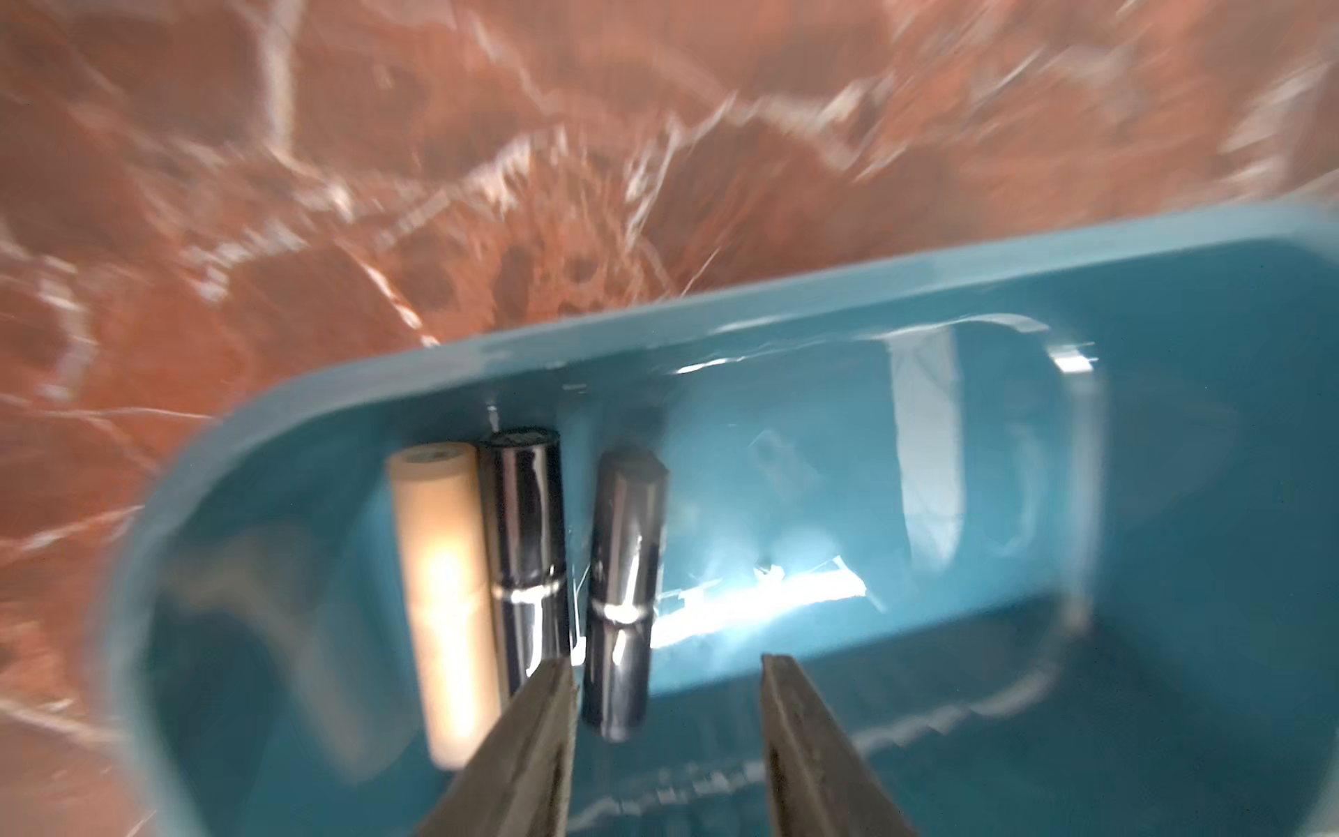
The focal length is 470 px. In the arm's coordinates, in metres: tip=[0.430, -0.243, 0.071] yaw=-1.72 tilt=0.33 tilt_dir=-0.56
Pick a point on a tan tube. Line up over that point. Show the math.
Tan tube: pixel (434, 472)
Where the gripper would land: (650, 592)
Offset right in the image ≈ -0.054 m
Offset up in the image ≈ 0.033 m
Image right, in the arm's axes = (cos(yaw), sin(yaw)) = (cos(-1.72), sin(-1.72)) = (-0.149, -0.989)
Image up, in the arm's axes = (-sin(yaw), cos(yaw)) = (0.989, -0.149)
Move = offset right × image right + offset up × image up = -0.054 × (-0.149, -0.989) + 0.033 × (0.989, -0.149) = (0.041, 0.048) m
Goal = tip + move = (0.430, -0.243) + (0.041, 0.048) = (0.471, -0.195) m
Length of the move = √(0.041² + 0.048²) = 0.063 m
Lined up before the move (within 0.02 m)? 0.063 ≥ 0.02, so no
